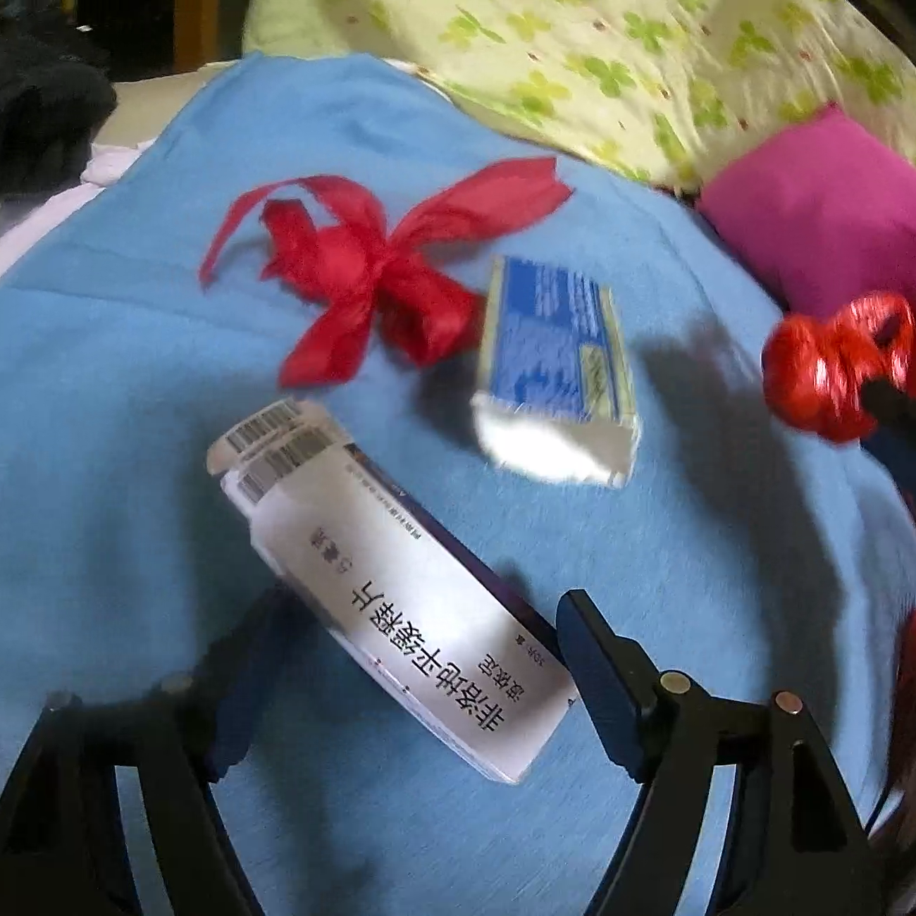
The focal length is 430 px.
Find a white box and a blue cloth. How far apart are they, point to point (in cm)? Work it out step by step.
White box: pixel (387, 585), depth ≈ 10.2 cm
Blue cloth: pixel (70, 423), depth ≈ 14.0 cm
Gap in the image plane ≈ 15.0 cm
Depth gap = 14.0 - 10.2 = 3.8 cm
Straight-line distance = √(gap in the image plane² + depth gap²) = √(15.0² + 3.8²) = 15.5 cm
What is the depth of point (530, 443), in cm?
14.5
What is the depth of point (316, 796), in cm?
9.7
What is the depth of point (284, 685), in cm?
11.3
